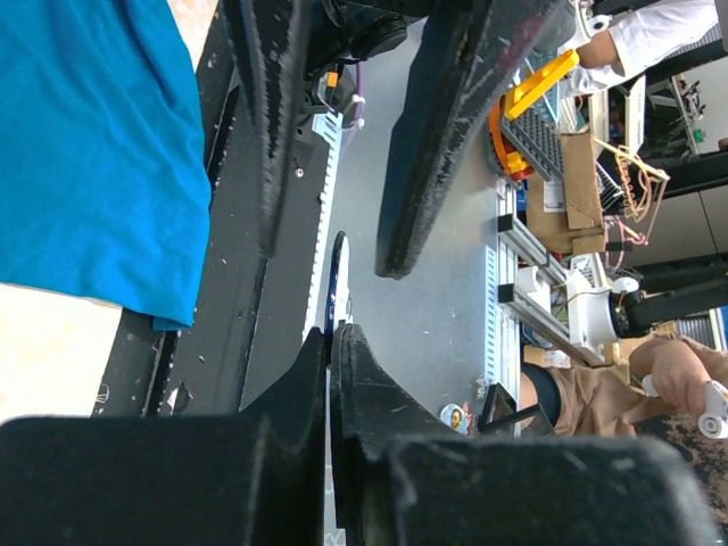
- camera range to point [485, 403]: 67.4 cm
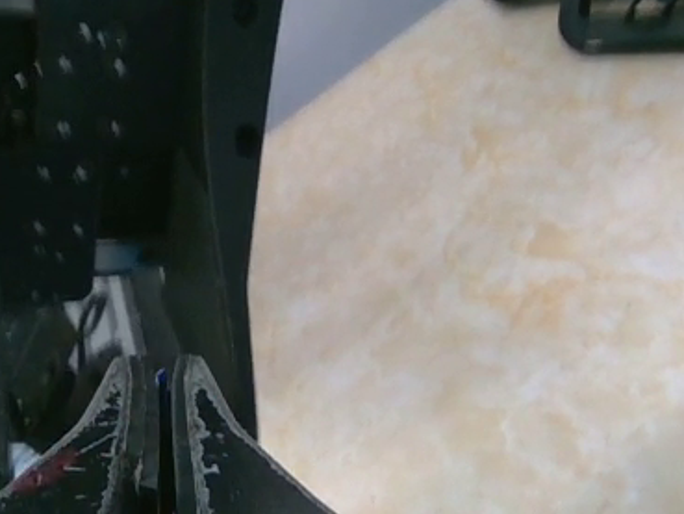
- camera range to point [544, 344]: 45.8 cm
